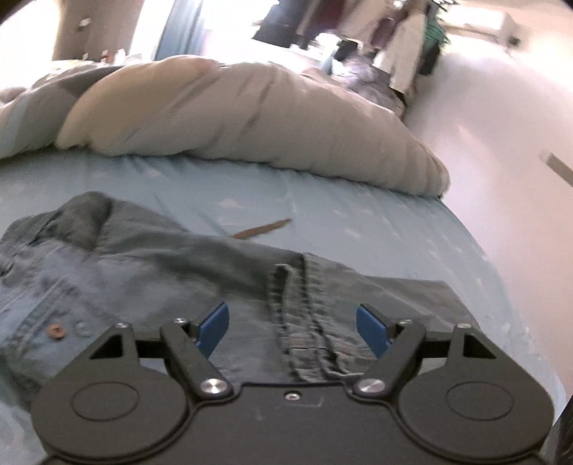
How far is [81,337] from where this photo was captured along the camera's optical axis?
126mm

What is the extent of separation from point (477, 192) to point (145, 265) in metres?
1.905

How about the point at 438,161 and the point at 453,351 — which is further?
the point at 438,161

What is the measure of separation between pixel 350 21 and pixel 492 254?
1.694m

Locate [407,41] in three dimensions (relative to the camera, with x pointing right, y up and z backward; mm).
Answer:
(749, 1322, -1226)

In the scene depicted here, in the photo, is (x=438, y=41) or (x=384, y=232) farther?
(x=438, y=41)

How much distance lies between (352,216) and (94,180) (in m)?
0.471

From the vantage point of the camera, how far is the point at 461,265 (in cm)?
55.5

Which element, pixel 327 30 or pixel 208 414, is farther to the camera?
pixel 327 30

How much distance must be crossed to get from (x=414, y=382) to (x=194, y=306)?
0.181m

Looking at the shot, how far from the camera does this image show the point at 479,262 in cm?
61.4

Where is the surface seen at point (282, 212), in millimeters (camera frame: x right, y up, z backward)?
(-15, 54, -432)

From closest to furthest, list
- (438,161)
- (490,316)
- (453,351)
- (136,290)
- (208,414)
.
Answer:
(208,414) < (453,351) < (136,290) < (490,316) < (438,161)

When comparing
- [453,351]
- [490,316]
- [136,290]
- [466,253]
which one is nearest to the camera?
[453,351]

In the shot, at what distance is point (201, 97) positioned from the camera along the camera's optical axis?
377 millimetres

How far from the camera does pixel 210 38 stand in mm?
1705

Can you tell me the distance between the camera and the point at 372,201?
61.0cm

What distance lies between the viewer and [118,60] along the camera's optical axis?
984mm

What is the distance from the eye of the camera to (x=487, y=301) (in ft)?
1.541

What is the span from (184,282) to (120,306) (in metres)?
0.062

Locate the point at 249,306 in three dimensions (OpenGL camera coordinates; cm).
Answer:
(-3.9, -5.5, -23.3)

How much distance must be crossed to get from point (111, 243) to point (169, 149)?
0.268 metres

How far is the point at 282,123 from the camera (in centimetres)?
47.4
